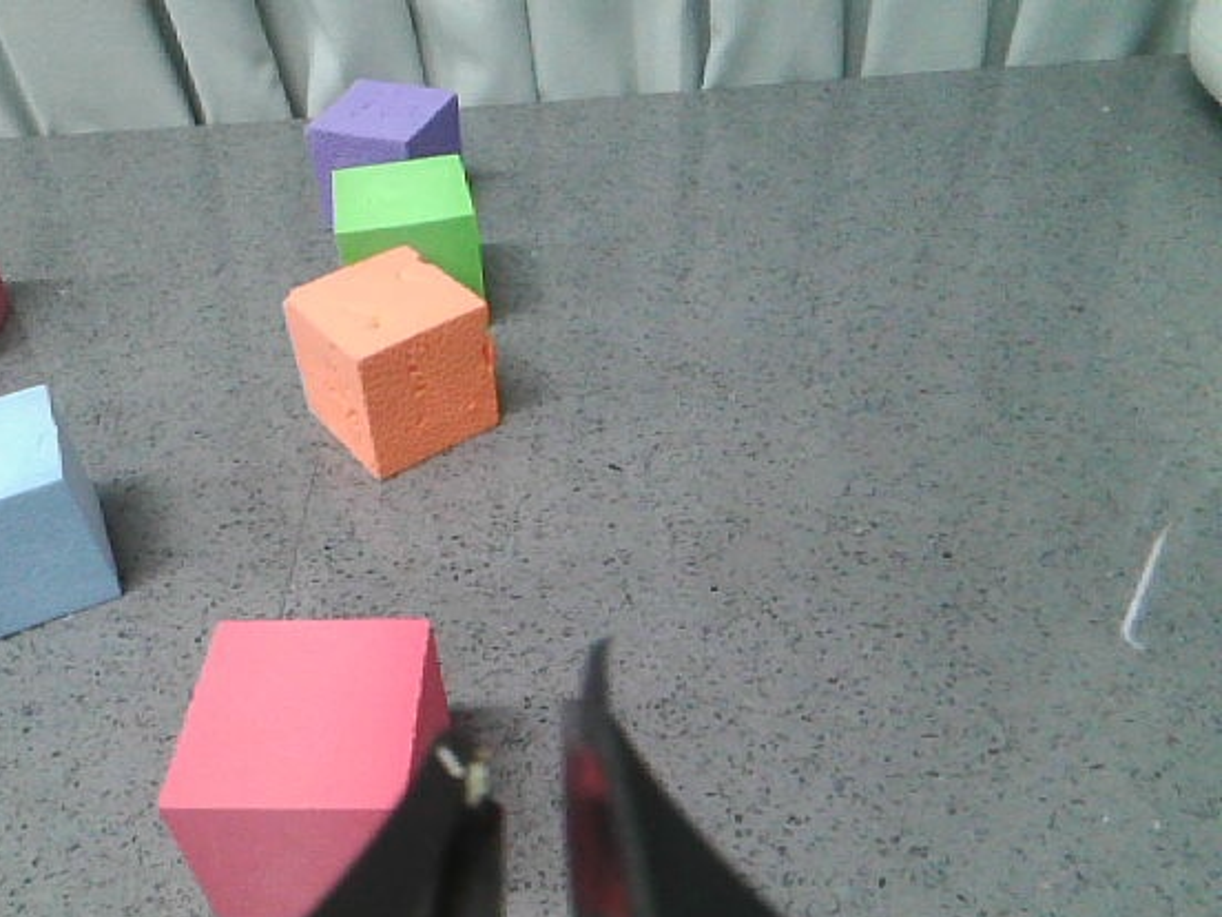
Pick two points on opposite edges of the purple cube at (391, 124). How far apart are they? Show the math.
Real size ~ 8.0 cm
Edges: (315, 165), (452, 93)
Size in the image = sqrt((452 - 315)**2 + (165 - 93)**2) = 155 px
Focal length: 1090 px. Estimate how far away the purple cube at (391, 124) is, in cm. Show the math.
Distance from the camera = focal length * real size / size in the image = 1090 * 8.0 / 155 = 56.3 cm
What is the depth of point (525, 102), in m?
0.70
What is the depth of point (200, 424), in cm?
47.9
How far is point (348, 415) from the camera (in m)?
0.44
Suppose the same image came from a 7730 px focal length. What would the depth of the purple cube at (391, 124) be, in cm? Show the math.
Distance from the camera = focal length * real size / size in the image = 7730 * 8.0 / 155 = 399.0 cm
